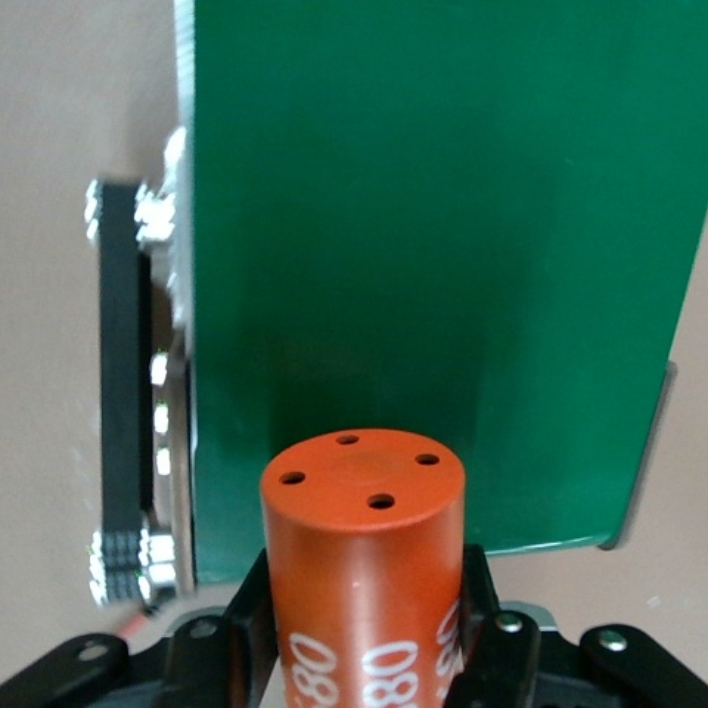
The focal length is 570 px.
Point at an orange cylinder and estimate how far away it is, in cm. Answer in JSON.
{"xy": [363, 567], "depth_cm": 10.9}
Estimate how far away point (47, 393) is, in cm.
20.7
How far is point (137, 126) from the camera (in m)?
0.18
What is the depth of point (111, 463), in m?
0.16
